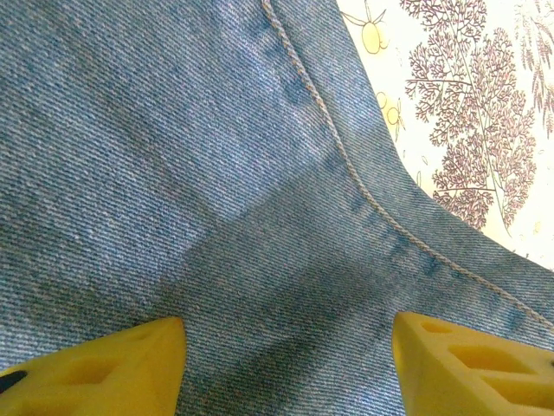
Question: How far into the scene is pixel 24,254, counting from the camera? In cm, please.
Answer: Approximately 7.5cm.

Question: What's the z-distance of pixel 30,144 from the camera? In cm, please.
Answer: Approximately 7.5cm.

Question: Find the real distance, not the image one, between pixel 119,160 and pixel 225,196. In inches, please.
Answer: Approximately 1.2in.

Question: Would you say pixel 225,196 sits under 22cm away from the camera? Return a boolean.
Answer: True

